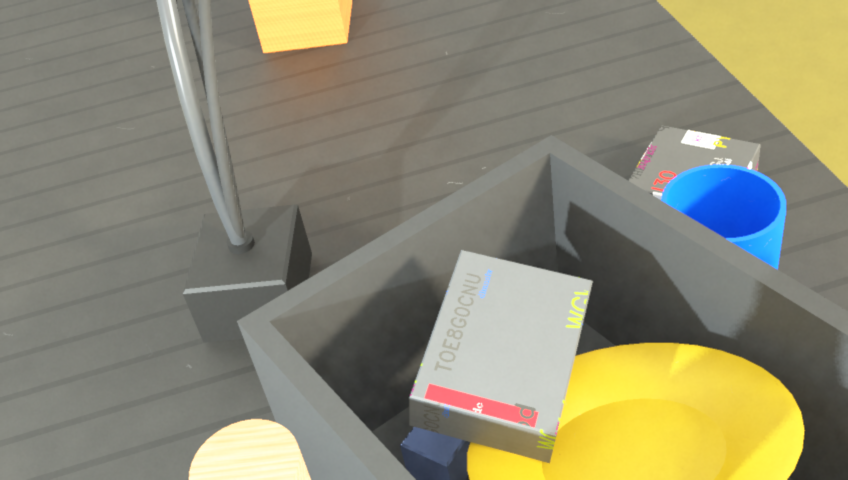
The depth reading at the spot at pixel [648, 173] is 64.7 centimetres.
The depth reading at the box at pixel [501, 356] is 43.6 centimetres.
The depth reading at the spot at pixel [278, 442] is 26.5 centimetres.
